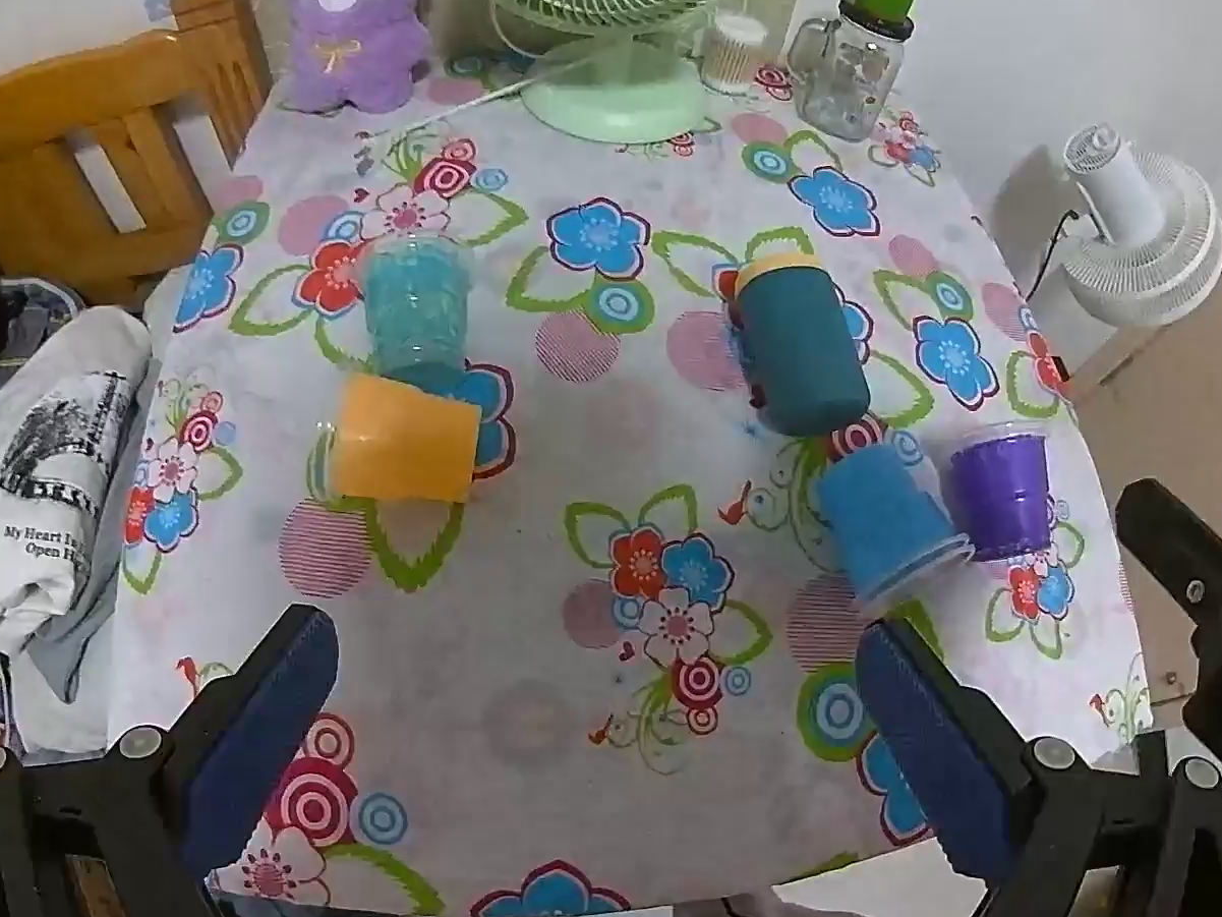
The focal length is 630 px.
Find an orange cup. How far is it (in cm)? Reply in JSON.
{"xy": [402, 444], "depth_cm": 30.0}
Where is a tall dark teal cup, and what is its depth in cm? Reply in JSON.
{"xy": [798, 339], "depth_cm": 36.0}
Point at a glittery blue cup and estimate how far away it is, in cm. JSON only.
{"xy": [413, 279], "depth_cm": 33.9}
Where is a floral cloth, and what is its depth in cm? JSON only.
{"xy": [599, 661], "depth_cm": 31.3}
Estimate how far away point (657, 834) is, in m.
0.272
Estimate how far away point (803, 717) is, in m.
0.304
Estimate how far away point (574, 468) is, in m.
0.363
